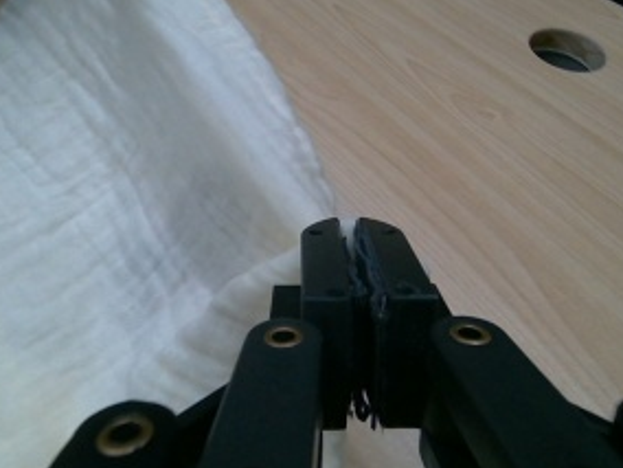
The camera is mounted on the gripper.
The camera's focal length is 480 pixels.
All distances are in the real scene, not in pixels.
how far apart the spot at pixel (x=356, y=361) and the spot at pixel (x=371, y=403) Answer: 8 mm
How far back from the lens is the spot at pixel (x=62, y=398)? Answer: 166 mm
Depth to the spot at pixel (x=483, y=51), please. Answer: 306 mm
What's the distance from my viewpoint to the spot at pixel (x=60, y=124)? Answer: 232 mm
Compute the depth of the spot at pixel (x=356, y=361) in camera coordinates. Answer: 81 mm
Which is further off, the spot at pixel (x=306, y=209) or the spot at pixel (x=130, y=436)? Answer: The spot at pixel (x=306, y=209)
